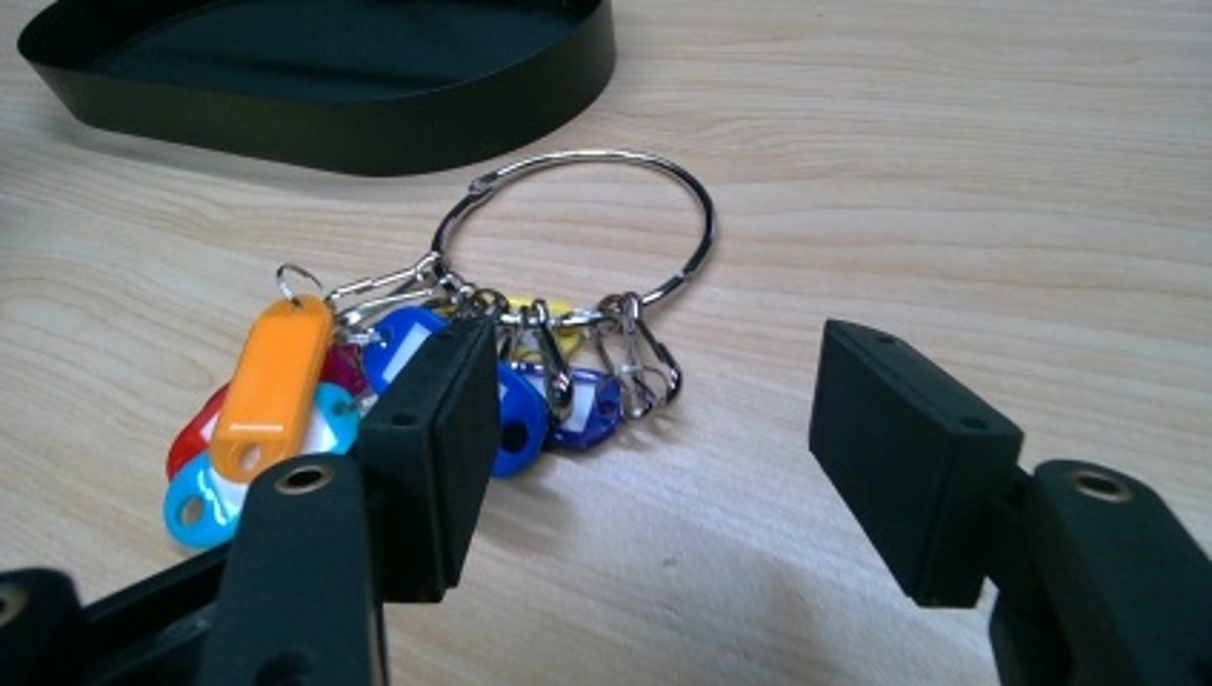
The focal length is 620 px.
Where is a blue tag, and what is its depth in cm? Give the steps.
Location: (407, 327)
Edge pixels: (367, 371), (423, 309)
Size in the image = √((423 − 367)² + (371 − 309)²) = 84 px
Physical size ≈ 1.8 cm
Distance = focal length × physical size ÷ size in the image = 620 × 1.8 ÷ 84 = 13.3 cm
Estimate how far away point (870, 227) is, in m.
0.184
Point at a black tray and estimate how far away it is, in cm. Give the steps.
Location: (313, 84)
Edge pixels: (52, 87), (604, 87)
Size in the image = 604 − 52 = 552 px
Physical size ≈ 23.7 cm
Distance = focal length × physical size ÷ size in the image = 620 × 23.7 ÷ 552 = 26.6 cm
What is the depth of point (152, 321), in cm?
19.1
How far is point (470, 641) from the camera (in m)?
0.121
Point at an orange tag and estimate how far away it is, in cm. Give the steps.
Location: (270, 393)
Edge pixels: (243, 481), (305, 296)
Size in the image = √((305 − 243)² + (481 − 296)²) = 195 px
Physical size ≈ 4.6 cm
Distance = focal length × physical size ÷ size in the image = 620 × 4.6 ÷ 195 = 14.6 cm
